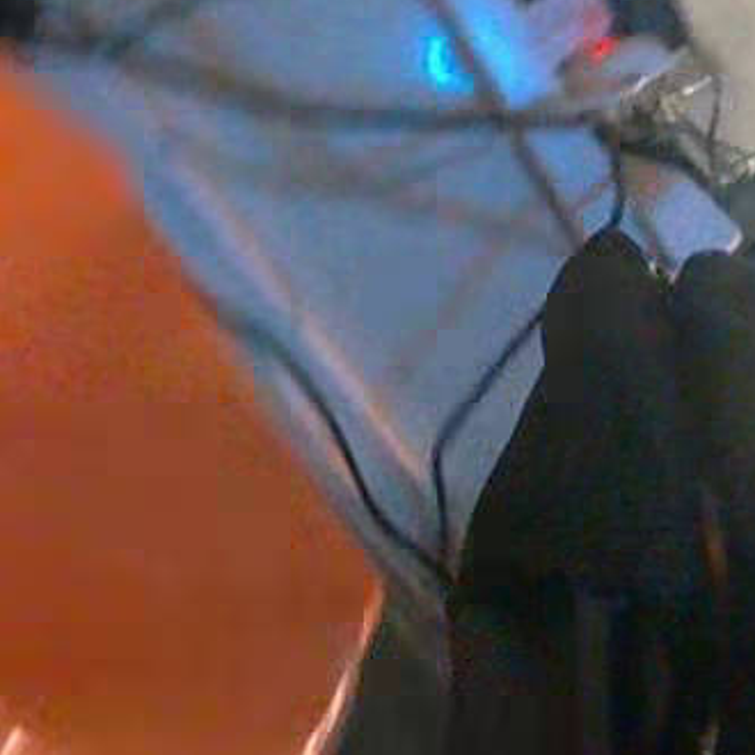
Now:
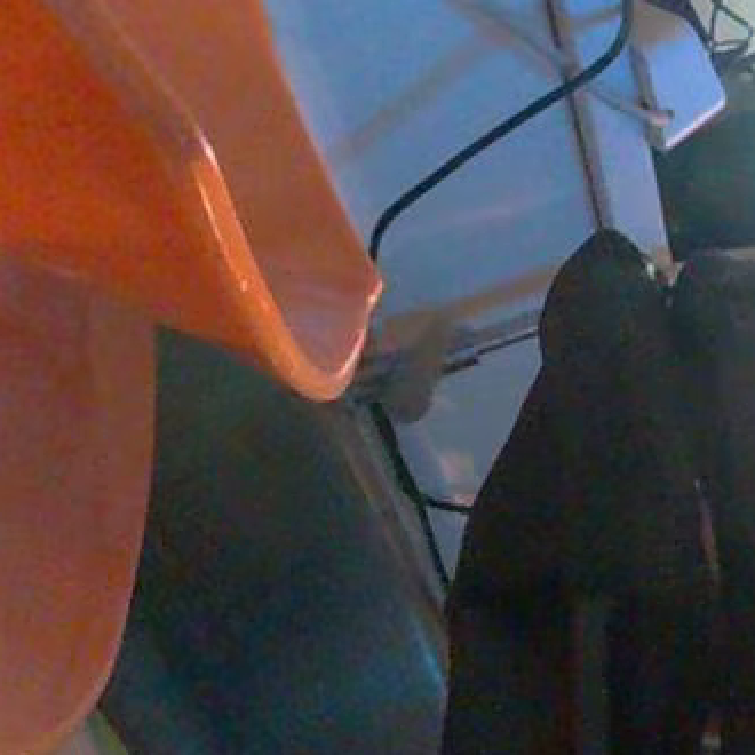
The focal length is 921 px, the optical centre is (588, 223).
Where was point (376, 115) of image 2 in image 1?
[414, 342]
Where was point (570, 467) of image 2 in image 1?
on the gripper
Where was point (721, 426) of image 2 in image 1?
on the gripper
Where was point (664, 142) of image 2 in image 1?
hidden
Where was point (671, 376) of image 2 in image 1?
on the gripper
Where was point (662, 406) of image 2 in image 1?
on the gripper
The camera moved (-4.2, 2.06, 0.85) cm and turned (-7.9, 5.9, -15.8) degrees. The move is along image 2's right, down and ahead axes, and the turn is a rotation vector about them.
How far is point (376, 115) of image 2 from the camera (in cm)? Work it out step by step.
In image 1: (414, 342)
Lens distortion: small
With the camera's turn undone = (414, 342) rotated by (7.9, -5.9, 15.8) degrees = (306, 151)
Parallax in x = 306 - 376 = -70 px
Pixels from centre = 306 - 588 = -282 px
Depth = (focal length * move right - pixels from centre * move ahead) / parallax = (921 * (-4.2) - (-282) * 0.85) / (-70) = (-3868.2 - (-239.7)) / (-70) = -3628.5 / (-70) = 51.8 cm
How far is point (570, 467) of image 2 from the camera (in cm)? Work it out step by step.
In image 1: it moves with the camera, so can't triangulate
Depth by eye ≈ 6.5 cm
